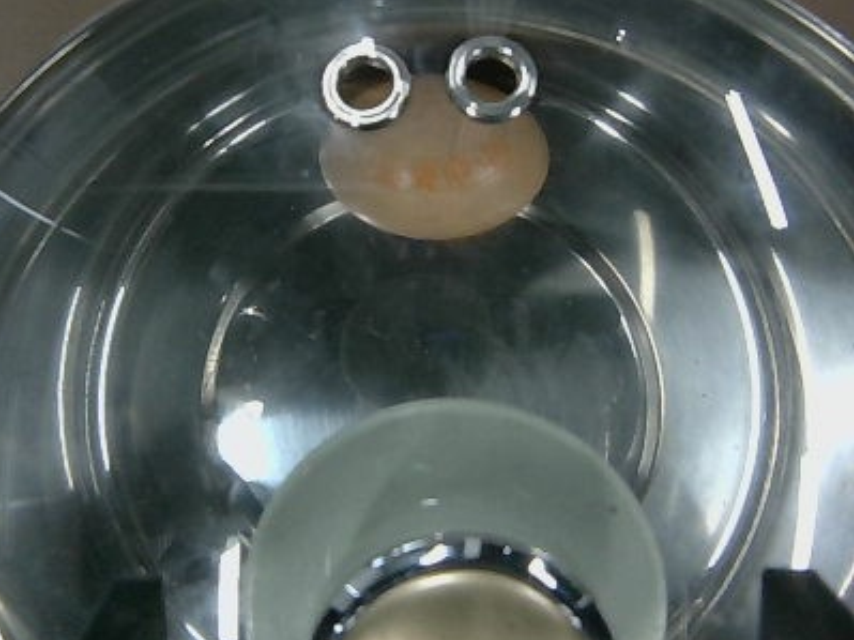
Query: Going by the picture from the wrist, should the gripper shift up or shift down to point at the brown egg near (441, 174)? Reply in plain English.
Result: Up, as the camera sees it.
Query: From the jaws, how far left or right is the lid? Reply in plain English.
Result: It's 0.082 m right.
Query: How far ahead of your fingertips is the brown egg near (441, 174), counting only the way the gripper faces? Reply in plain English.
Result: Around 0.097 m to go.
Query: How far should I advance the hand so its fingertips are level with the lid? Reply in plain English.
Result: 0.102 m in the pointing direction.
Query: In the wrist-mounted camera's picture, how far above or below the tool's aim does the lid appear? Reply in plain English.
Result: Jog 0.039 m up.
